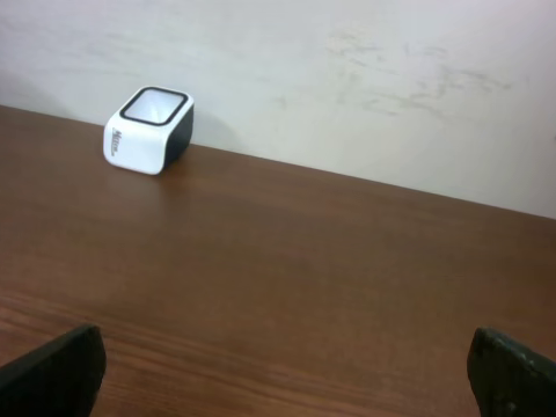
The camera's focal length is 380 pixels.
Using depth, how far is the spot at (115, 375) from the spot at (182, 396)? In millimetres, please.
The distance is about 49 mm.
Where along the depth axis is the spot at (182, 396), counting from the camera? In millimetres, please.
Roughly 254 mm.
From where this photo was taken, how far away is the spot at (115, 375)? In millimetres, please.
Looks like 260 mm.
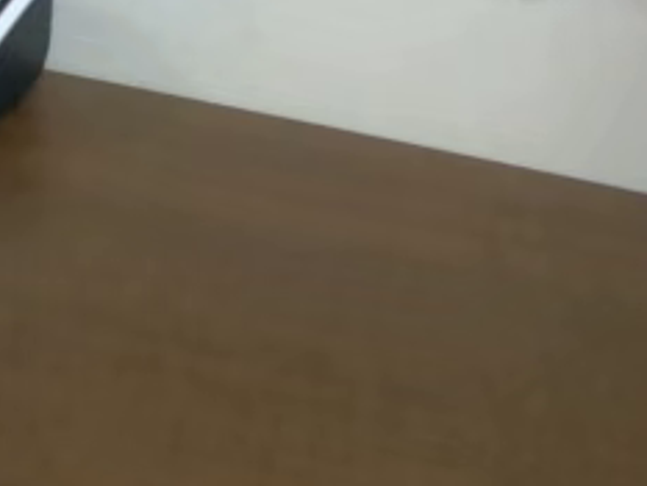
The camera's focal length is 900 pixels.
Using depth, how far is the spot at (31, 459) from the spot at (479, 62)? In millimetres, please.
The distance is about 396 mm.
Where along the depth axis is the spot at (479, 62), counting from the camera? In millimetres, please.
Roughly 595 mm.
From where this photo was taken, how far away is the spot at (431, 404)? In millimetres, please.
Looks like 391 mm.
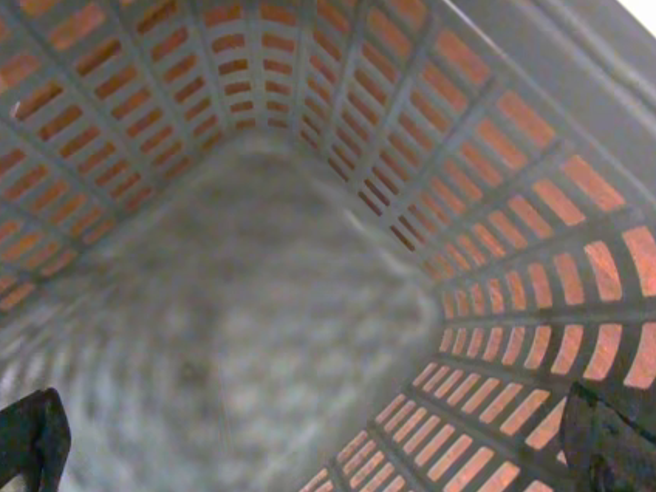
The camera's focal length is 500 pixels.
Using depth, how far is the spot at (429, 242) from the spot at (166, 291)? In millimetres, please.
The distance is about 197 mm.
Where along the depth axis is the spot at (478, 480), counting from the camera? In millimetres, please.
Roughly 208 mm.
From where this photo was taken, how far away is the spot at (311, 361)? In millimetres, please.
Looks like 374 mm.
